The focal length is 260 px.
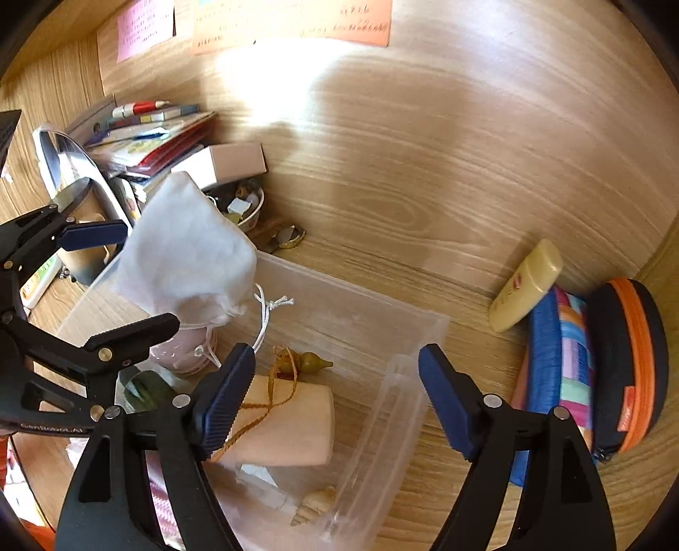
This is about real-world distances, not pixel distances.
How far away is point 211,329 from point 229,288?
5.7 centimetres

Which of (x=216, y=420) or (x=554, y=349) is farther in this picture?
(x=554, y=349)

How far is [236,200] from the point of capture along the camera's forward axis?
23.7cm

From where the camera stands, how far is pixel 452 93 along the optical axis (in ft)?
0.468

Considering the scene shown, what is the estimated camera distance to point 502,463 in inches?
1.77

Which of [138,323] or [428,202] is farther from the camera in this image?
[428,202]

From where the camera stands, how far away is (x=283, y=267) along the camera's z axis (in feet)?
0.562

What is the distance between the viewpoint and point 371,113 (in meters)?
0.181

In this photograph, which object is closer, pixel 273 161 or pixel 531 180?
pixel 531 180

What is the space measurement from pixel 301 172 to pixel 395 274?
143 millimetres

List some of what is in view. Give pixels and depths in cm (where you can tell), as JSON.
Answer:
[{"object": "white drawstring cloth pouch", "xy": [186, 255], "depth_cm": 13.7}, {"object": "wooden desk", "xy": [467, 262], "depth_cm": 24.6}, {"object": "yellow squeeze bottle", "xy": [525, 283], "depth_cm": 18.1}, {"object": "clear plastic bin", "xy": [424, 334]}]

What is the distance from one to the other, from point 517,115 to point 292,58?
7.37 inches

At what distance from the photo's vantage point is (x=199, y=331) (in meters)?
0.175

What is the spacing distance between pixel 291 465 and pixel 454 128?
0.249 meters

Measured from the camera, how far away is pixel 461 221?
218 millimetres

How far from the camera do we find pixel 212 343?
0.194 m

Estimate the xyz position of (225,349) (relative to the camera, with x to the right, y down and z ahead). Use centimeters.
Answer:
(-9.4, 5.8, 20.7)

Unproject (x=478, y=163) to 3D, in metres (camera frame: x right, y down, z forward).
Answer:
(0.116, -0.096, 0.174)
